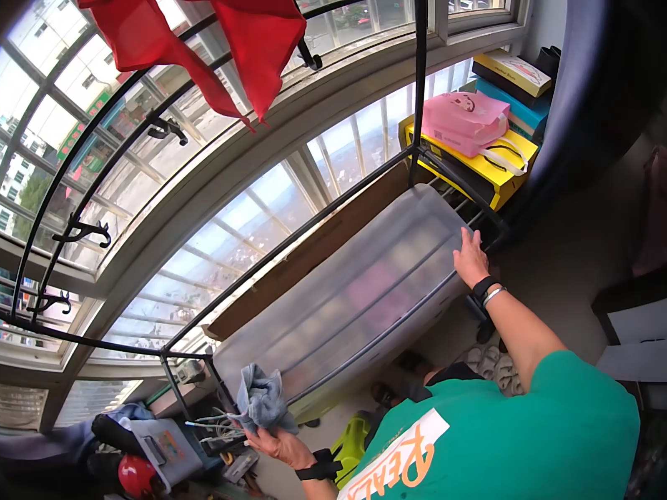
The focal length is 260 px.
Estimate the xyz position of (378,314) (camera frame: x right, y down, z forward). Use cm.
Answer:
(11.8, 16.7, 64.4)

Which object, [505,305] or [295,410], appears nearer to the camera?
[505,305]

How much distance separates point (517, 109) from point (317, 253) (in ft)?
2.442

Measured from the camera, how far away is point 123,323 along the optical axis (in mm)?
563

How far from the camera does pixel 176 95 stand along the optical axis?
0.549ft

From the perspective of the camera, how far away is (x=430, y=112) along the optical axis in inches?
23.18

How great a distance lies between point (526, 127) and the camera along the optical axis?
54.8 cm

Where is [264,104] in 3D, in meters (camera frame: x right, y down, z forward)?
(-0.068, -0.145, 0.218)

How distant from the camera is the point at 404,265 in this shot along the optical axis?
71.0 cm

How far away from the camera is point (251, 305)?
682 mm

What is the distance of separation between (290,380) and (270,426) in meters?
0.258

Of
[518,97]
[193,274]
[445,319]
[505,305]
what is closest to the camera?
[505,305]

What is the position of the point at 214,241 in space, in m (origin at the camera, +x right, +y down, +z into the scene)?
(-0.888, -0.072, 1.780)

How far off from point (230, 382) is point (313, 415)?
325 mm

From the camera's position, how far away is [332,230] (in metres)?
0.706

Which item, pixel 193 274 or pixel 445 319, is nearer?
pixel 445 319

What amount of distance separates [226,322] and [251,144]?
0.511m

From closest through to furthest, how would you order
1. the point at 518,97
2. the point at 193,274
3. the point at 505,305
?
1. the point at 505,305
2. the point at 518,97
3. the point at 193,274

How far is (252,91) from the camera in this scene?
0.673 ft

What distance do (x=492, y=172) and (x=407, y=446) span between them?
62.4 centimetres

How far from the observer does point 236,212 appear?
5.324 ft

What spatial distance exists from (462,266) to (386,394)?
34.18 inches
